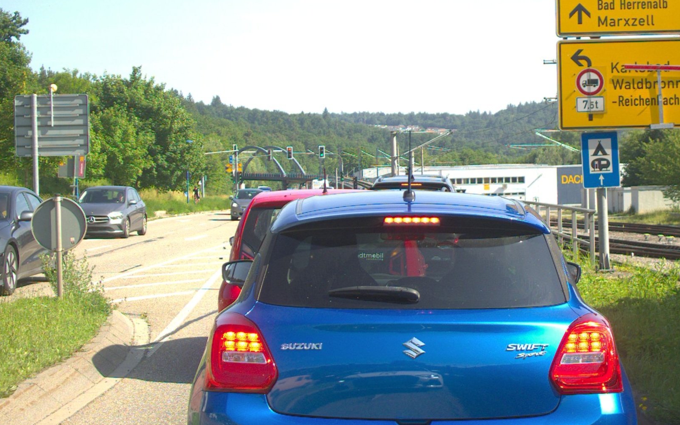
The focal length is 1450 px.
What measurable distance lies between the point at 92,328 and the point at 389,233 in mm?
8082

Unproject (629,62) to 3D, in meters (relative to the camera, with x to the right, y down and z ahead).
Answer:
(3.82, -1.98, 19.10)

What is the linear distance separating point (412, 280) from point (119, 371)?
21.7 ft

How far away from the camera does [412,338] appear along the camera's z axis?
208 inches

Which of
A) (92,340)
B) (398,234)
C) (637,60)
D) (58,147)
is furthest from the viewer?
(58,147)

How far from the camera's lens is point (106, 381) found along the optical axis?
11.0 metres

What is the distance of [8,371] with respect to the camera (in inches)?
401

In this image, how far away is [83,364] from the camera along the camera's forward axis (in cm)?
1111

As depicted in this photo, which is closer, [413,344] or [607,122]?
[413,344]

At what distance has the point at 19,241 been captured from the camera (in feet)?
64.9

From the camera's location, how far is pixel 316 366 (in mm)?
5299

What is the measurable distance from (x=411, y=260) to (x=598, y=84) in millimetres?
14218

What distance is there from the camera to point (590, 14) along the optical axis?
62.8 ft

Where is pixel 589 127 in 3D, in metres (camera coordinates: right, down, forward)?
(3.30, -1.12, 19.13)

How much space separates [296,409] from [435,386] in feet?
1.68

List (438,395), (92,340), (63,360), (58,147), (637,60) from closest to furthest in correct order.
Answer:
(438,395) < (63,360) < (92,340) < (637,60) < (58,147)

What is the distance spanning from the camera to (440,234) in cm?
557

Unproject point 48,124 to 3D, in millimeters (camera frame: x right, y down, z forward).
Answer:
(-12081, -3642, 60138)

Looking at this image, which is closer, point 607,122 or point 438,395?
point 438,395

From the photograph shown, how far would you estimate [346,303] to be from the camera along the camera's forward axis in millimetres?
5501

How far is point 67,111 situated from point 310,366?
5633 centimetres

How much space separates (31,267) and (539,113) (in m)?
7.22

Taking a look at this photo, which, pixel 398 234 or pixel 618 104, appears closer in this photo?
pixel 398 234
